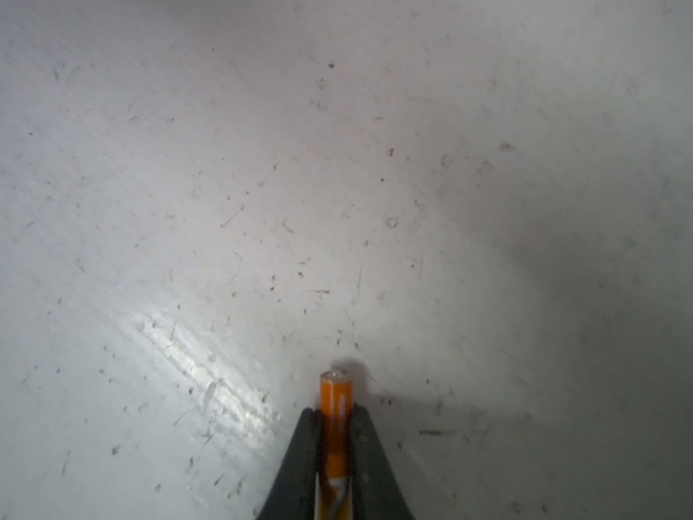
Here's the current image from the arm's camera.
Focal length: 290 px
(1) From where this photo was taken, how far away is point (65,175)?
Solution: roughly 10.6 cm
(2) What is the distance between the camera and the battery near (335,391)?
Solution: roughly 9.0 cm
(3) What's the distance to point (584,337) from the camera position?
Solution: roughly 10.1 cm
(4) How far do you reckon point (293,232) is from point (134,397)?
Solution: roughly 7.7 cm
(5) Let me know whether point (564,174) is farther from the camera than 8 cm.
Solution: yes
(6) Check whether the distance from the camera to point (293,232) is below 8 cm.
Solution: no
